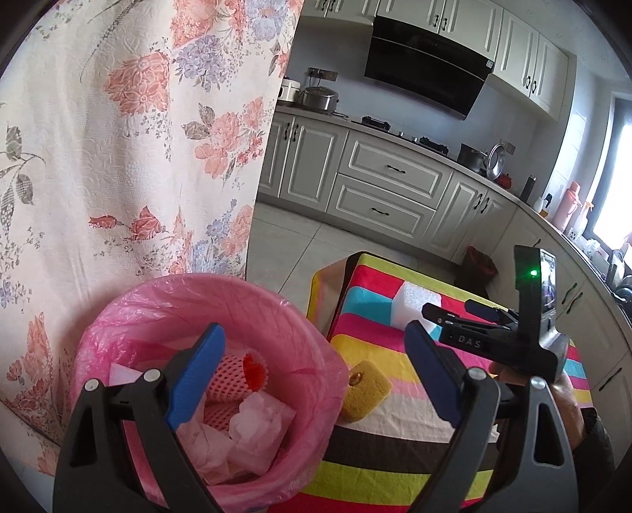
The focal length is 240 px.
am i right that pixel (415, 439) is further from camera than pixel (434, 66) No
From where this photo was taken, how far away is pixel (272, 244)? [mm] 1518
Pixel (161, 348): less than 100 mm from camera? No
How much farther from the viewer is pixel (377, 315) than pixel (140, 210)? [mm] 160
